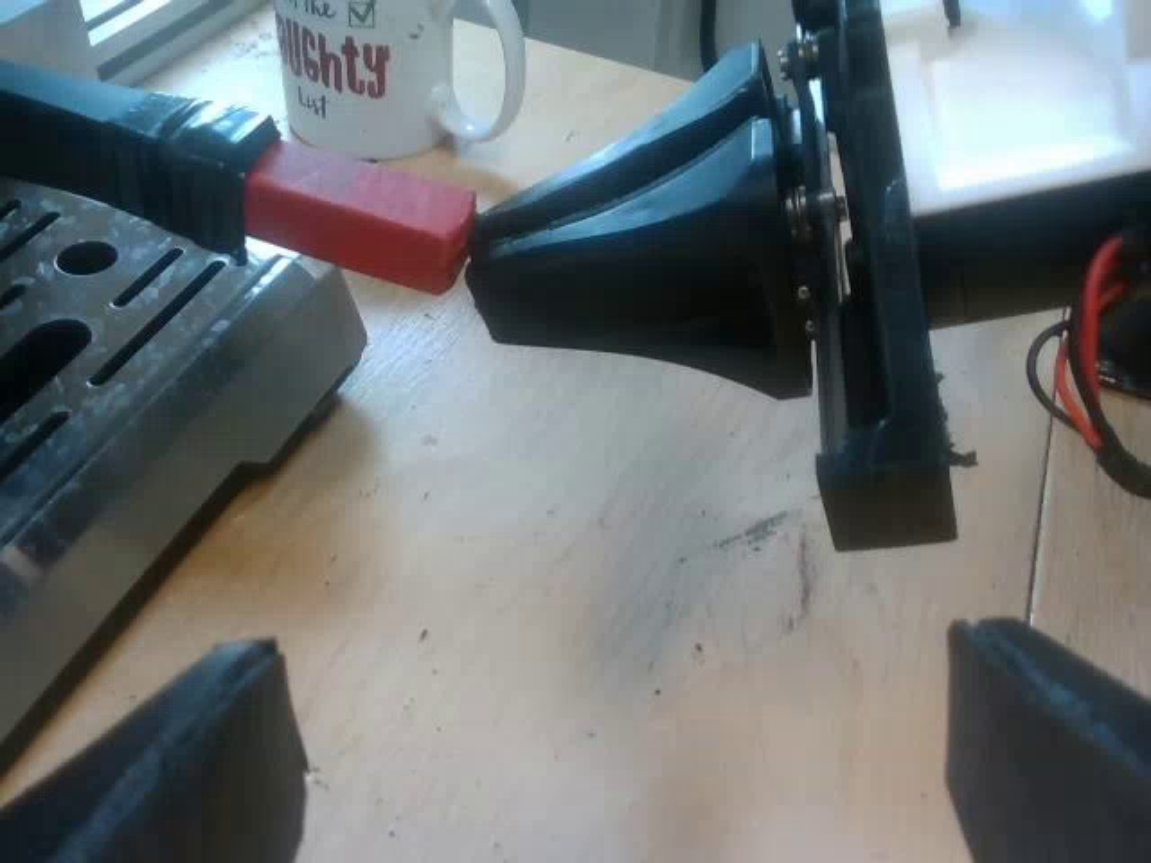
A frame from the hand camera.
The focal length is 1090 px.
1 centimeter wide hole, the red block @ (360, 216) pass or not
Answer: No
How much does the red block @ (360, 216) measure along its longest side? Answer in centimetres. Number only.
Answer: 4.7
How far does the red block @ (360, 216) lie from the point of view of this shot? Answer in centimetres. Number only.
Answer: 22.7
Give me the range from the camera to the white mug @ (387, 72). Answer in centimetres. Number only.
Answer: 48.8
